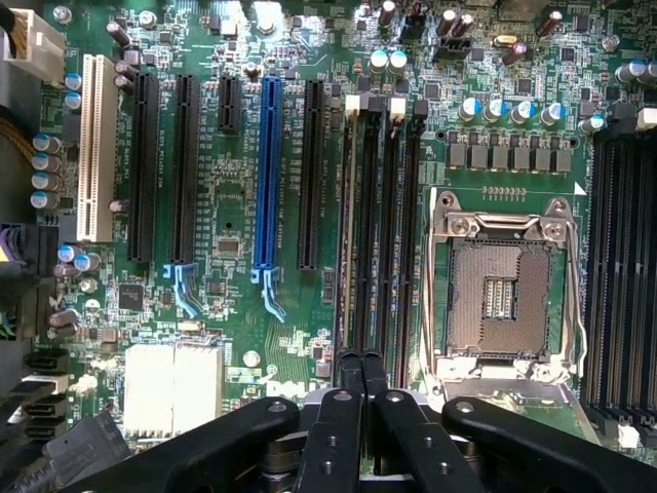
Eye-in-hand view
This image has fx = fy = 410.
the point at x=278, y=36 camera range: 198 millimetres.
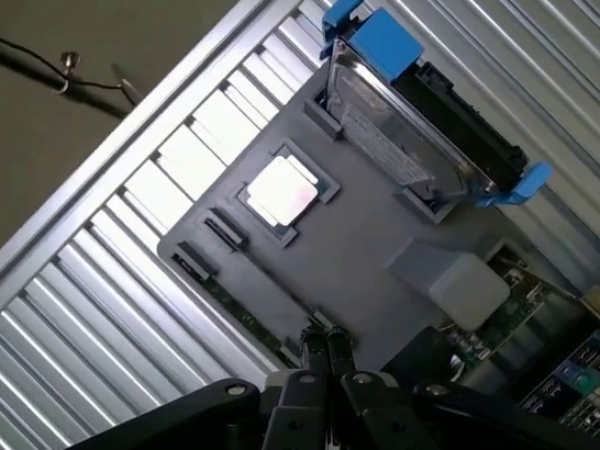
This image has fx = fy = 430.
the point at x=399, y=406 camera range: 94 millimetres.
